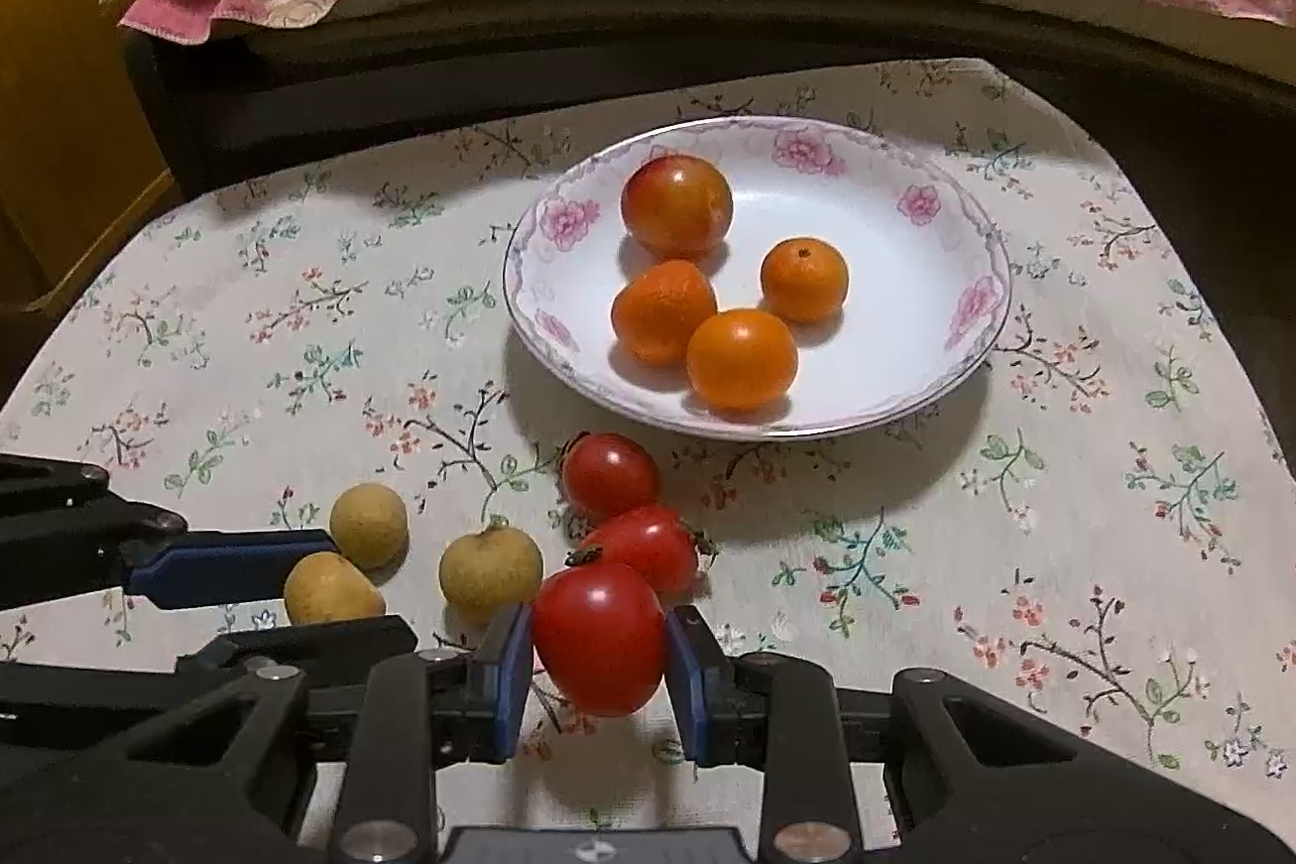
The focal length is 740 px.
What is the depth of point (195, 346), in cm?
31.1
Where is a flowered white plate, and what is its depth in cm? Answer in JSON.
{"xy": [925, 256], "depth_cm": 26.2}
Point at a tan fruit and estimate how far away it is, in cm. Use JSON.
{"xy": [325, 587], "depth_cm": 16.7}
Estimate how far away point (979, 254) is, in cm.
23.9
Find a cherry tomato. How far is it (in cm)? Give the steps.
Location: (595, 619)
Edge pixels: (595, 562), (602, 716)
Apparent size = sqrt((602 - 595)^2 + (716 - 562)^2) = 154 px
Real size ≈ 3.1 cm
Distance = focal length * real size / apparent size = 740 * 3.1 / 154 = 14.9 cm
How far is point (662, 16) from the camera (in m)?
0.331
